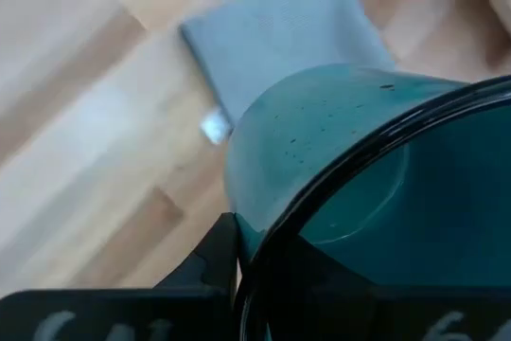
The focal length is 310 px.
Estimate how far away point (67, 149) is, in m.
0.244
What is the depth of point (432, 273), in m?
0.127
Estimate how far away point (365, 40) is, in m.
0.261
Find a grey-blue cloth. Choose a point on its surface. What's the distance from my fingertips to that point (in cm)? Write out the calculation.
Where the fingertips would meet: pixel (244, 227), depth: about 11.0 cm
Grey-blue cloth: pixel (257, 39), depth: about 25.9 cm
Forward = object depth - fingertip depth = 25.9 - 11.0 = 14.9 cm
Right of the fingertips: about 2.5 cm
Down from the fingertips: about -13.3 cm
Distance = sqrt(forward^2 + right^2 + down^2) = sqrt(14.9^2 + 2.5^2 + (-13.3)^2) = 20.1 cm
